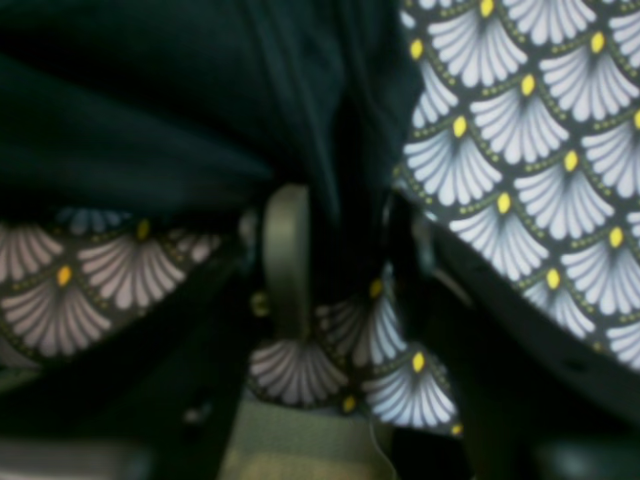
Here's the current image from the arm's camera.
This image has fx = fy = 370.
### Depth estimate for the spot at column 185, row 195, please. Answer in cm.
11.0

### How far is the spot at column 341, row 87 from me, looking through this camera in cm?
10.7

### What depth would a depth sensor at the camera report for the spot at column 91, row 28 in cm?
10.4

### distance from camera to the spot at column 90, row 191 in cm?
11.0

### From this vantage point, how far off is the spot at column 191, row 202 in cm?
11.0

### the depth at the spot at column 631, row 155 in cm?
11.2

### So how far away from us is the spot at column 603, row 47 in this picture in cm?
11.2

